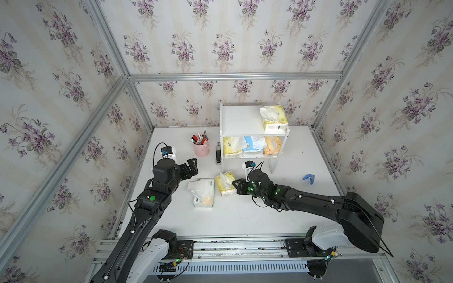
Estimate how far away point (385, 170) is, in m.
0.747
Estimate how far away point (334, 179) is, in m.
0.989
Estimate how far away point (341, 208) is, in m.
0.457
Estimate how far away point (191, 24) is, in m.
0.793
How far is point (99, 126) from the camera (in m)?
0.721
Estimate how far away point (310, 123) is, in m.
1.268
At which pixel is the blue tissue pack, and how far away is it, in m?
(250, 150), 0.837 m
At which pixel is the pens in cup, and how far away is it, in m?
(199, 139), 1.023 m
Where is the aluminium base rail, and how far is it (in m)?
(219, 255), 0.734 m
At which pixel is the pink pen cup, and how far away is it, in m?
(201, 150), 1.009 m
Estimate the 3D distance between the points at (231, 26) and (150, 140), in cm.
85.0
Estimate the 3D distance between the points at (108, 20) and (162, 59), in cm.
25.8
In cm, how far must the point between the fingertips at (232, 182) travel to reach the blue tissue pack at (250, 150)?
17.6
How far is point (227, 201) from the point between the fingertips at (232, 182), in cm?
12.6
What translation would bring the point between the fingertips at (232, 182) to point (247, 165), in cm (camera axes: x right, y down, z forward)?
6.5, -9.0, -6.4
